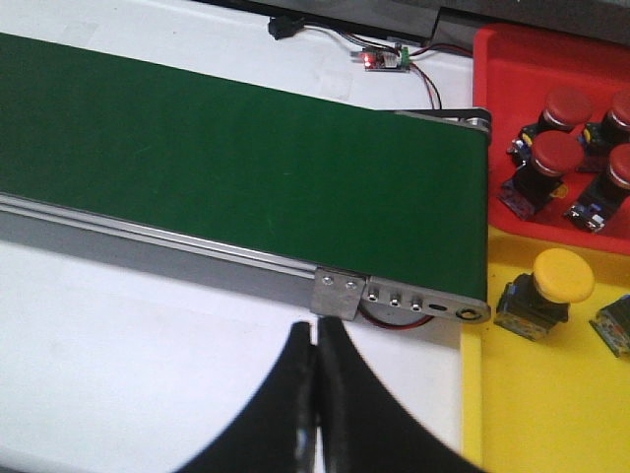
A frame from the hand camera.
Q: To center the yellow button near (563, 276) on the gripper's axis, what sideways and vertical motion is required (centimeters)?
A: Aligning the claw with the yellow button near (563, 276) in the tool frame takes 15.4 centimeters right and 6.8 centimeters down.
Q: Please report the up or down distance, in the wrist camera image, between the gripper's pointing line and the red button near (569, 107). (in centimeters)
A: About 2.1 centimeters up.
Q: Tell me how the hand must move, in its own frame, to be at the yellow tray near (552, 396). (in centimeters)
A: 16.5 centimeters right, 16.2 centimeters down and 18.3 centimeters forward from the fingertips.
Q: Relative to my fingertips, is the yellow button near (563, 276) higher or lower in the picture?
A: The yellow button near (563, 276) is higher in the picture.
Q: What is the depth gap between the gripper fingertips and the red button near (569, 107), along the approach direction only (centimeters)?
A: About 30.2 centimeters along the axis.
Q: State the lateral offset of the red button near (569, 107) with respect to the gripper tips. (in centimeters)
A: It comes to 20.0 centimeters right.
